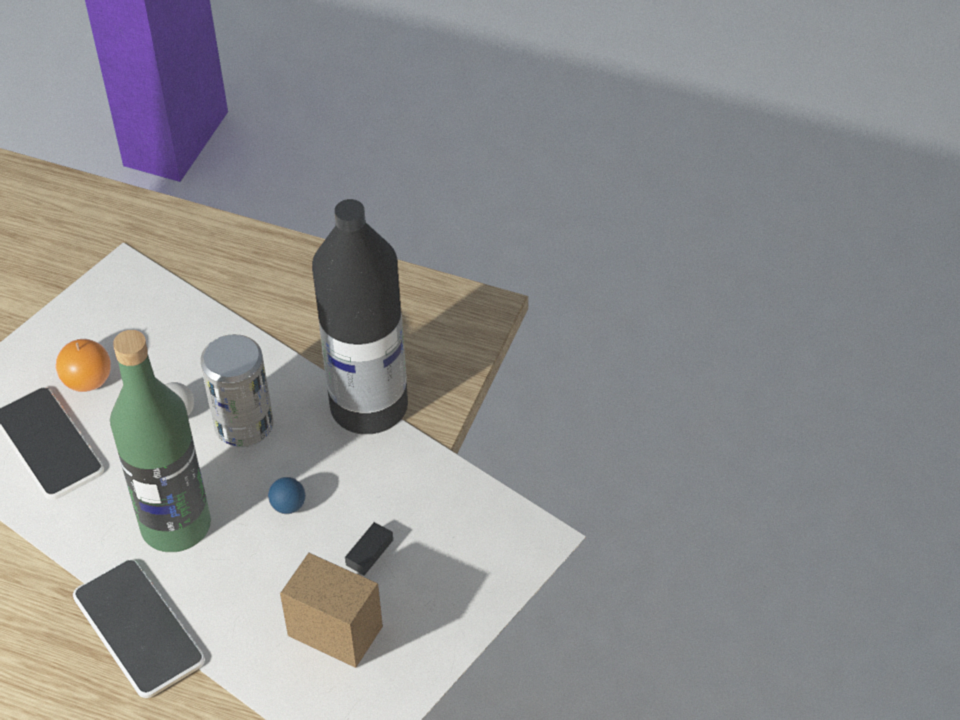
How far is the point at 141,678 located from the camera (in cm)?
184.0

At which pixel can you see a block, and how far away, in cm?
[369, 548], 192.4 cm

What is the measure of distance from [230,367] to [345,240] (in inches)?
8.29

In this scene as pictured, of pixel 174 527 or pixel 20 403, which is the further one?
pixel 20 403

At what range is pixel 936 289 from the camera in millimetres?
3163

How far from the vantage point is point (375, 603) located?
1834mm

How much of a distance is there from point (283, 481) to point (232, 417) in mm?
94

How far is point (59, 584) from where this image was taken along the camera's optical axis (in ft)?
6.315

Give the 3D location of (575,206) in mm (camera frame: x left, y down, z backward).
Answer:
(-171, -274, -3301)

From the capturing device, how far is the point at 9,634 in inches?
74.31

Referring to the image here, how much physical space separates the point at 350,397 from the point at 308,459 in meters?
0.088

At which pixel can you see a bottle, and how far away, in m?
[360,324], 1.894 m

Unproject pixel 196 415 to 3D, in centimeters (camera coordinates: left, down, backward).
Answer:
(31.6, 6.2, -205.9)

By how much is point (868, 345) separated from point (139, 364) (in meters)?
1.658

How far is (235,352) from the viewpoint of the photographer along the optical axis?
195.8 centimetres

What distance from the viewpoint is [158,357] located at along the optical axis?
2.113m

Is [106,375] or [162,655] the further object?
[106,375]

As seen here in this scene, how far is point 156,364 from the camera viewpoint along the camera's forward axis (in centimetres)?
210.7

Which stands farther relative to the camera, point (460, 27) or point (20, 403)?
point (460, 27)
